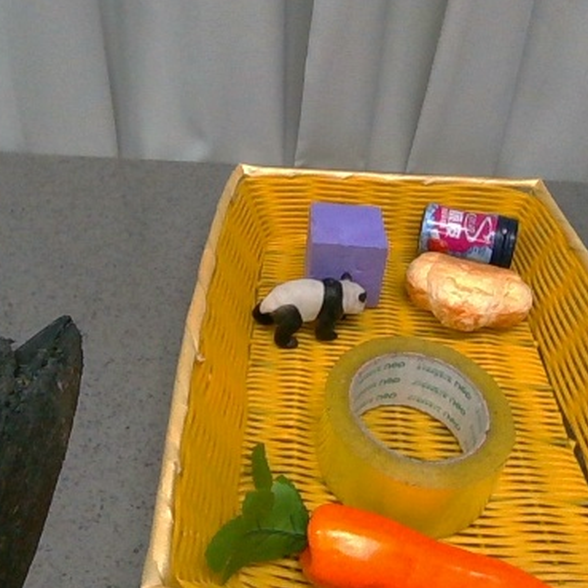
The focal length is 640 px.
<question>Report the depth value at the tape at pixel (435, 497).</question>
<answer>33.4 cm or so.</answer>
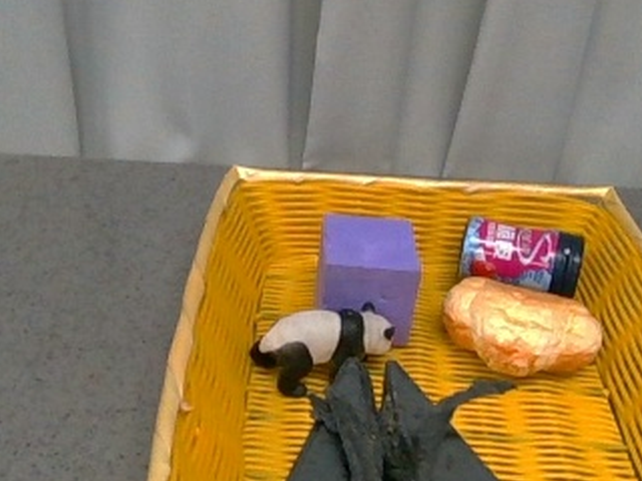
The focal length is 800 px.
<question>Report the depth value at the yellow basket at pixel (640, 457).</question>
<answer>44.3 cm or so.</answer>
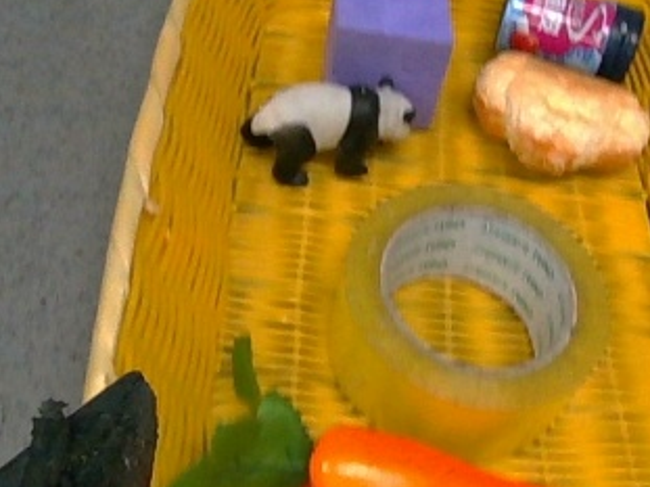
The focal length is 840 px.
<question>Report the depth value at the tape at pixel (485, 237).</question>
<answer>37.2 cm or so.</answer>
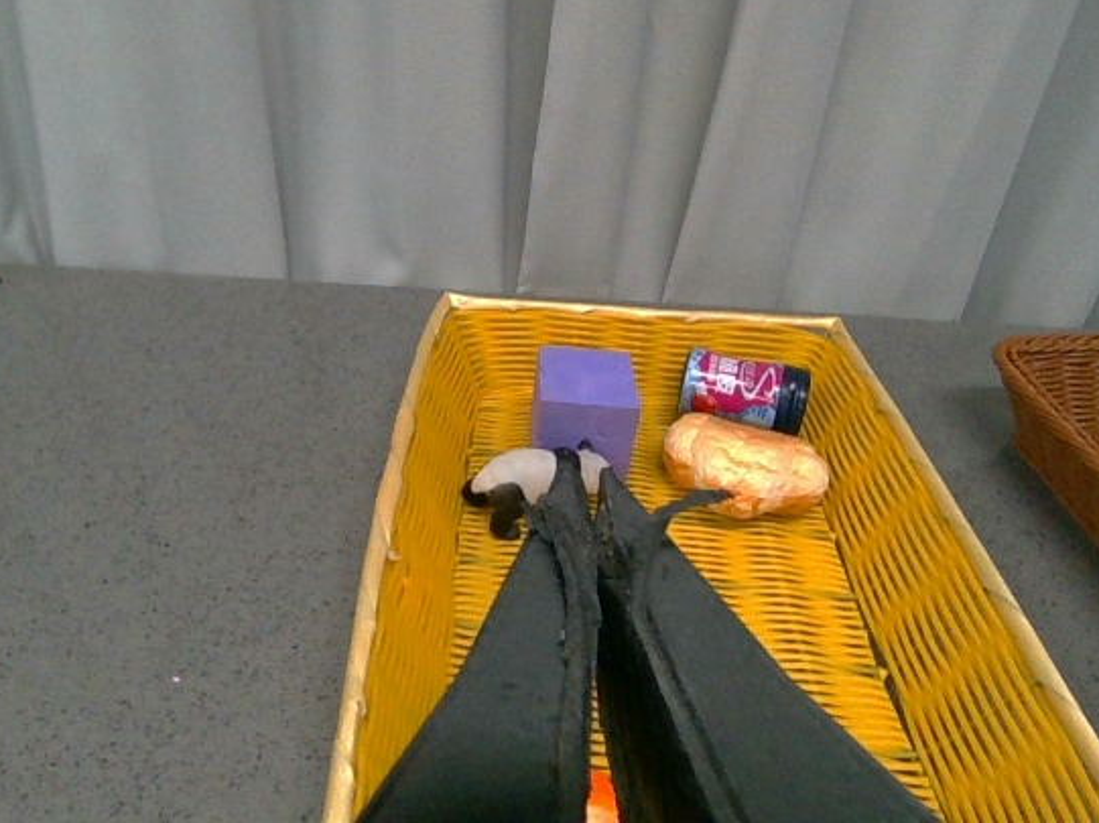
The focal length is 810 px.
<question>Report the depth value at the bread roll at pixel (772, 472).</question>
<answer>45.2 cm or so.</answer>
